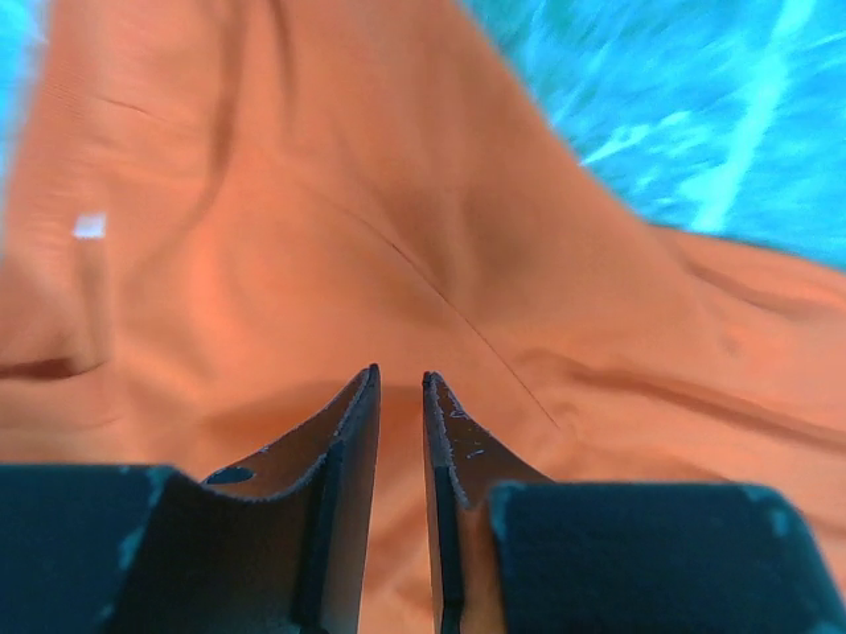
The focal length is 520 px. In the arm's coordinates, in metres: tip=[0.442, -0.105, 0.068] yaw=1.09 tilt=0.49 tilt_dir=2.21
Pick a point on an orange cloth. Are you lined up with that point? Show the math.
Orange cloth: pixel (331, 184)
Spot straight below the gripper: (375, 308)
Error right in the image ~ -0.013 m
Error up in the image ~ 0.047 m
Image right, in the arm's axes = (cos(yaw), sin(yaw)) = (cos(1.09), sin(1.09)) = (0.462, 0.887)
Image up, in the arm's axes = (-sin(yaw), cos(yaw)) = (-0.887, 0.462)
Move = error right * image right + error up * image up = -0.013 * (0.462, 0.887) + 0.047 * (-0.887, 0.462) = (-0.048, 0.010) m
Goal = tip + move = (0.442, -0.105) + (-0.048, 0.010) = (0.394, -0.095) m
Length of the move = sqrt((-0.048)**2 + 0.010**2) = 0.049 m
Lined up (within 0.02 m)? 0.049 >= 0.02, so no
